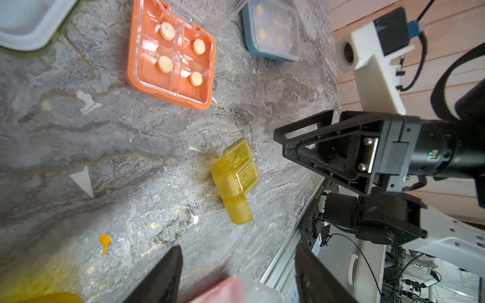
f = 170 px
if the hand moves 10 cm straight ahead, does it still fall short of the lid near column 43, row 15
nope

Please report the left/right offset of the lid near column 43, row 15 from the gripper. (Unit: cm)
Best guess: 9.9 cm to the left.

my fingertips and the orange box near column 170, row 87: how far apart, in cm?
The gap is 12.0 cm.

